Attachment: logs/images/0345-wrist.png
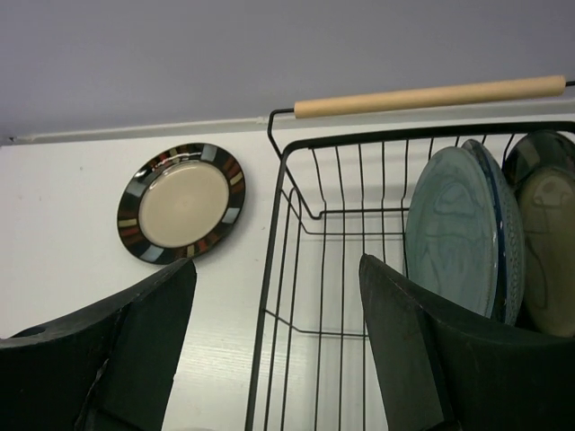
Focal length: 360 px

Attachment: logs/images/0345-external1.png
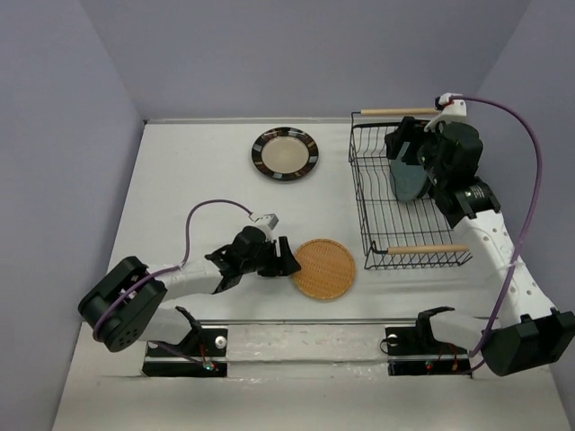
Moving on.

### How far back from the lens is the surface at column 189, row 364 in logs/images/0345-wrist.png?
469 millimetres

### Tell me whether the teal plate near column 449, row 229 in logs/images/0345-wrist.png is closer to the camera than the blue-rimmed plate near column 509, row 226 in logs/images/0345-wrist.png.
no

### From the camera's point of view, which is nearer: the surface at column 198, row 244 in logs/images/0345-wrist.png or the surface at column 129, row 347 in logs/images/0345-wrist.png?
the surface at column 129, row 347 in logs/images/0345-wrist.png

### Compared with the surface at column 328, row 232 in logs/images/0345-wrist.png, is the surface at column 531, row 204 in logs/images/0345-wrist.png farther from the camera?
no

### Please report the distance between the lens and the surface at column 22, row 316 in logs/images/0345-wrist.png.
561 millimetres

